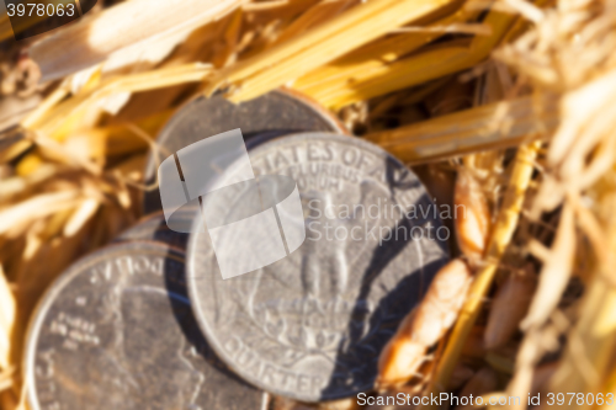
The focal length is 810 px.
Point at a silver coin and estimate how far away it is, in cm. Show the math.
Pixel: (325, 273)
Endpoints: (254, 382), (392, 158)
Size in the image = √((392 − 254)² + (382 − 158)²) = 263 px
Physical size ≈ 2.4 cm
Distance = focal length × physical size ÷ size in the image = 810 × 2.4 ÷ 263 = 7.4 cm
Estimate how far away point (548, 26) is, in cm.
5.5
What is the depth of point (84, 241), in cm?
8.6
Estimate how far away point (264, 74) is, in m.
0.07
